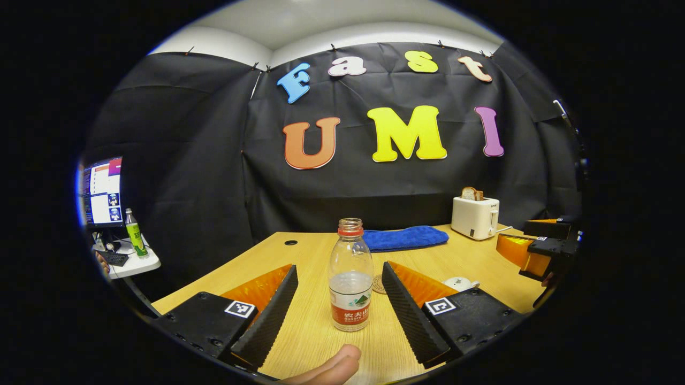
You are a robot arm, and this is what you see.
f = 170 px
The camera's distance to pixel 473,182 is greater than its distance to pixel 296,263 by 6.8 in.
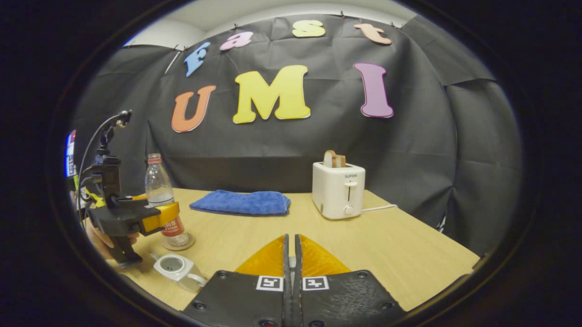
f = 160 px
The camera's distance to pixel 232,168 is greater than its distance to pixel 389,259 by 21.2 in.
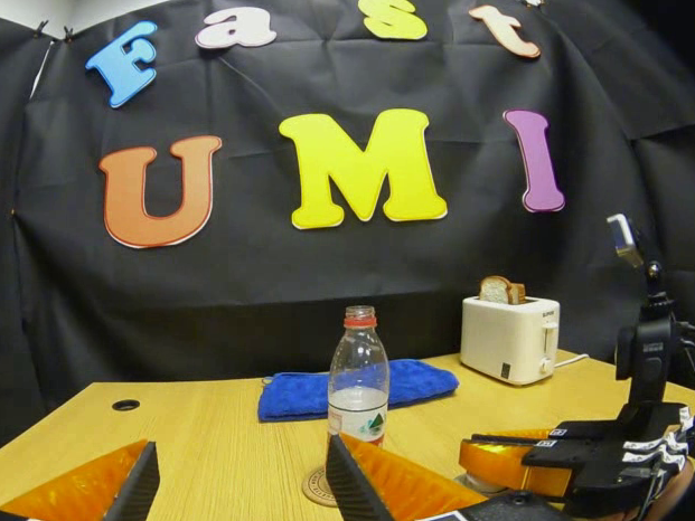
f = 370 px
The camera's distance to pixel 306,301 is greater than its distance to pixel 418,384 by 5.5 in.
